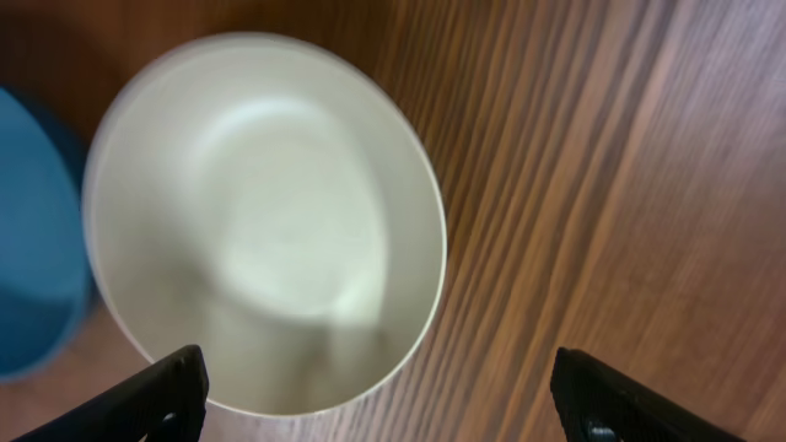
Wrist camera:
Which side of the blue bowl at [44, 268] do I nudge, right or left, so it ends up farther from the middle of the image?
right
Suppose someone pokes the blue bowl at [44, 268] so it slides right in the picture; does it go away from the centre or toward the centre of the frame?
toward the centre
